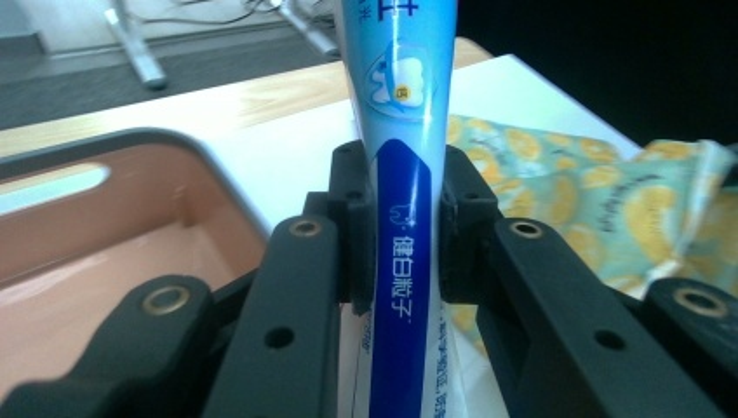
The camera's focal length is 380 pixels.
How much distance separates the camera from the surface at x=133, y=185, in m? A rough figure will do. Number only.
0.25

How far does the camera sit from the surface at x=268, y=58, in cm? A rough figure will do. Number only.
156

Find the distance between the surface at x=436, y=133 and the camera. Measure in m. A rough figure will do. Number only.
0.09

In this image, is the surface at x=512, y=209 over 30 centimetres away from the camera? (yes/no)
Yes.

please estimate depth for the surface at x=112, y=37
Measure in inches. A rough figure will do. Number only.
55

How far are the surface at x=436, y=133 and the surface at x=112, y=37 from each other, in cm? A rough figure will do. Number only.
175

